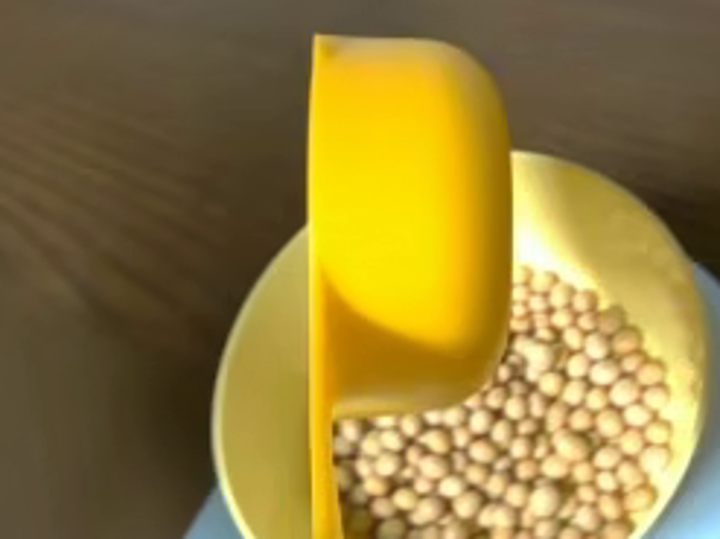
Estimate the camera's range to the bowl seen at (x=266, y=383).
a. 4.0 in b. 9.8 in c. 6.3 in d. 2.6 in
b. 9.8 in
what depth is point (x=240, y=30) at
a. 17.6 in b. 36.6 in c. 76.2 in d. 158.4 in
a. 17.6 in
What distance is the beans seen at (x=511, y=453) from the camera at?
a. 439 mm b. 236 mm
b. 236 mm
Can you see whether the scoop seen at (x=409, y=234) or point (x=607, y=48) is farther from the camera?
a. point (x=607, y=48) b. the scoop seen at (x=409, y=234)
a. point (x=607, y=48)
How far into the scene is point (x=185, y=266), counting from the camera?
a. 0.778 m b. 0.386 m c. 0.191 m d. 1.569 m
b. 0.386 m
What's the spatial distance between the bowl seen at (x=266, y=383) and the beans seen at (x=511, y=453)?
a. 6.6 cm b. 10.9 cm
a. 6.6 cm
